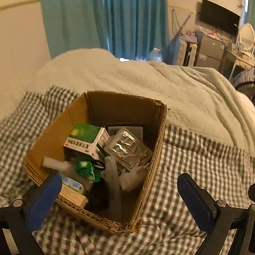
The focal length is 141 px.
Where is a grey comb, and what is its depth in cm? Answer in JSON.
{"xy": [112, 182], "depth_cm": 28.6}
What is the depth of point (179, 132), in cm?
41.9
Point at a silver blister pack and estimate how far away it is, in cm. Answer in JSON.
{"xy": [128, 147], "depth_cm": 29.3}
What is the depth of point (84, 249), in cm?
19.8
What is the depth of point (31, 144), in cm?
35.6
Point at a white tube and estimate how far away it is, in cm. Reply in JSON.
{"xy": [56, 163], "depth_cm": 26.7}
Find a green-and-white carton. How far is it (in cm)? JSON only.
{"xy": [86, 138], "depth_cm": 30.9}
